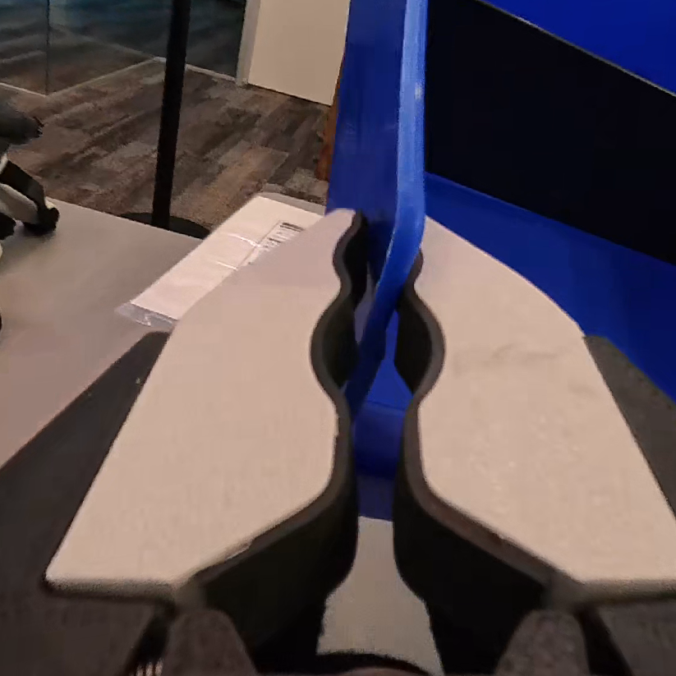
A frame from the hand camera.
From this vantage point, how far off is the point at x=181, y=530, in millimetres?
It's 71 millimetres away.
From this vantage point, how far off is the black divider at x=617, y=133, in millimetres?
It's 237 millimetres away.
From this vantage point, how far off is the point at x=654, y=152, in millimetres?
It's 242 millimetres away.
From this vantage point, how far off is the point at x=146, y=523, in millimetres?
It's 72 millimetres away.
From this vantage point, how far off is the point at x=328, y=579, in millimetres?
It's 79 millimetres away.
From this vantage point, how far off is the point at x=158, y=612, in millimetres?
It's 65 millimetres away.
